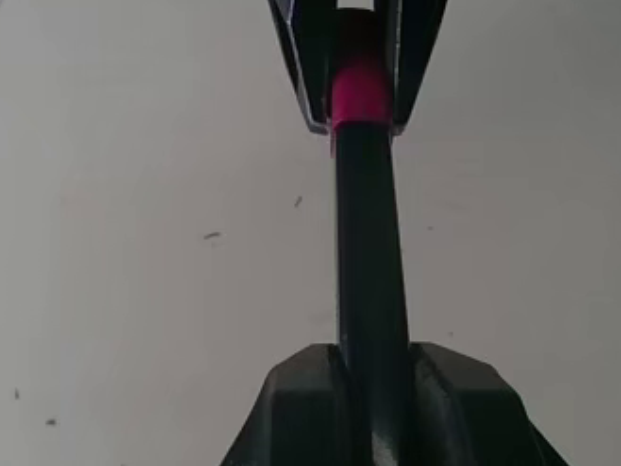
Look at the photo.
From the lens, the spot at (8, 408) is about 0.217 m away.
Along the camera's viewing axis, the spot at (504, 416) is 0.070 m out.
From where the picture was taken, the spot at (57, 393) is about 0.217 m away.
